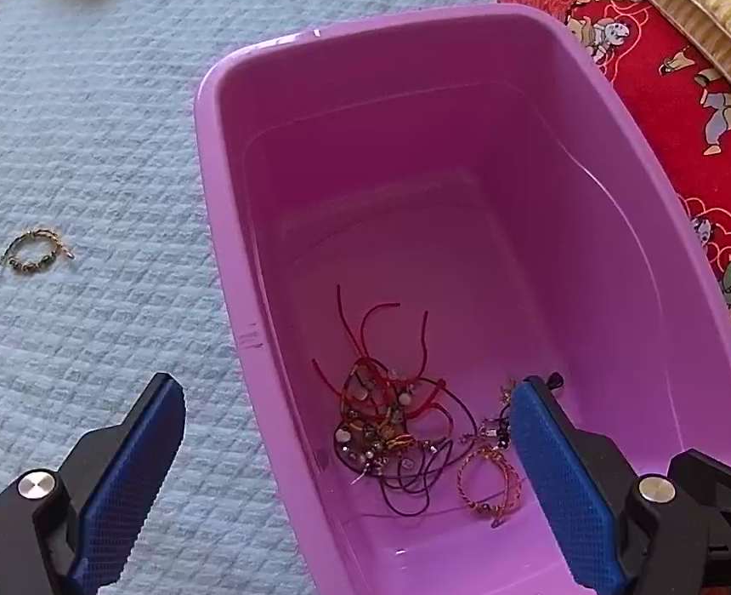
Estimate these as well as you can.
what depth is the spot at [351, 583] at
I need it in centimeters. Somewhere near 20.4 cm.
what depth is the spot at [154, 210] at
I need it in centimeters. Somewhere near 43.9 cm.
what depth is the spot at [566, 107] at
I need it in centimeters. Somewhere near 32.4 cm.
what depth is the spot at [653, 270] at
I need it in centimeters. Somewhere near 29.4 cm.
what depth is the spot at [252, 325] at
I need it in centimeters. Somewhere near 23.2 cm.
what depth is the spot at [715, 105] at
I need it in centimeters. Somewhere near 27.9 cm.
